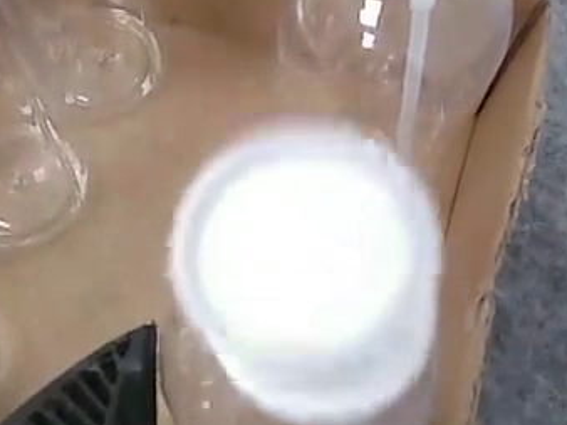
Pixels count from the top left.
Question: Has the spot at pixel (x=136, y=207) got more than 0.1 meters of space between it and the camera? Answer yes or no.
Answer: Yes.

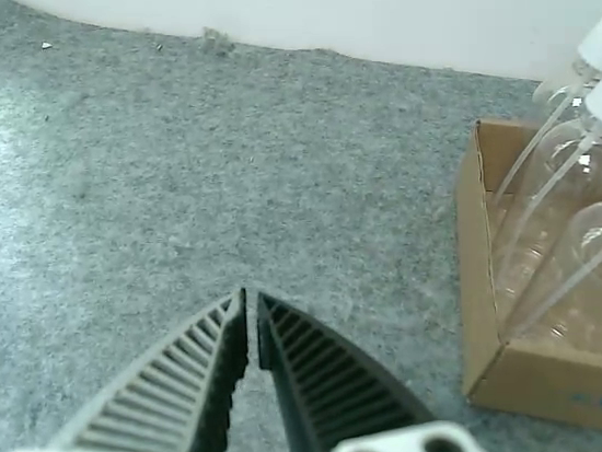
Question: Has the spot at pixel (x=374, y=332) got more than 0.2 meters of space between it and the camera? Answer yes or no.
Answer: Yes.

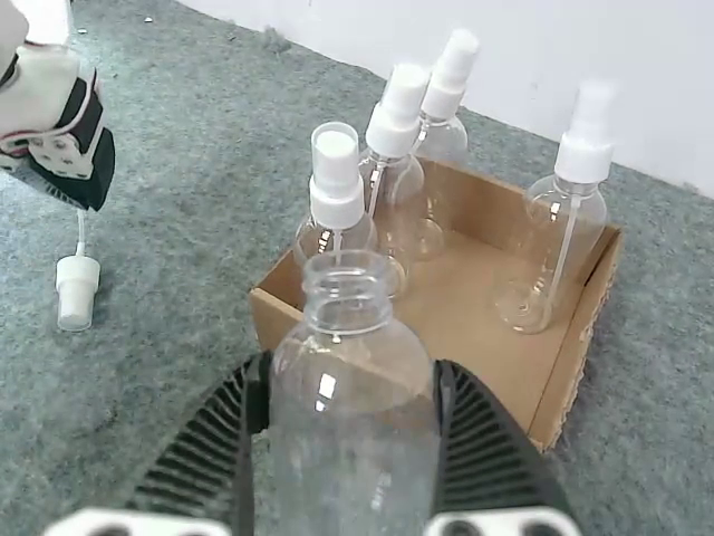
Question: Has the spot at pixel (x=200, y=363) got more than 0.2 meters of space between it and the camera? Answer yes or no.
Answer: Yes.

